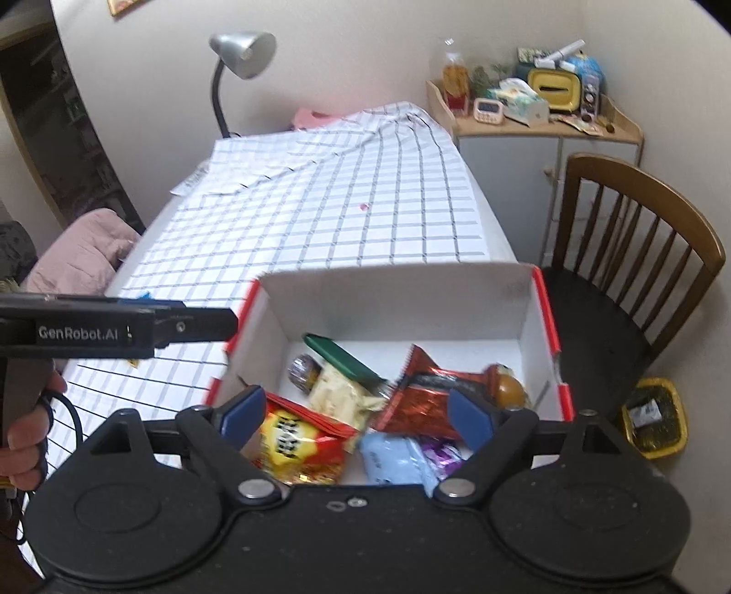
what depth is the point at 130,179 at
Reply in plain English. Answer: In this image, the depth of the point at 130,179 is roughly 1125 millimeters.
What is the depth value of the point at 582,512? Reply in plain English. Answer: The camera is separated from the point at 582,512 by 43 millimeters.
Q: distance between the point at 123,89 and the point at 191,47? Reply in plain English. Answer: The point at 191,47 lies at a distance from the point at 123,89 of about 332 millimeters.
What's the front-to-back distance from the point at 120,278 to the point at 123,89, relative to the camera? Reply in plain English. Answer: Measured from the camera, the point at 123,89 sits behind the point at 120,278 by 205 millimeters.
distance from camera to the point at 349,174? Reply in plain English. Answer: Seen from the camera, the point at 349,174 lies at a depth of 698 millimeters.
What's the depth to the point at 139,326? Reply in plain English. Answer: The depth of the point at 139,326 is 113 millimeters.
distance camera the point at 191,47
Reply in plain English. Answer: The distance between the lens and the point at 191,47 is 765 millimeters.
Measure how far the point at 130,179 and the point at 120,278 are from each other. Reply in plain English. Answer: As the crow flies, the point at 130,179 to the point at 120,278 is 824 millimeters.
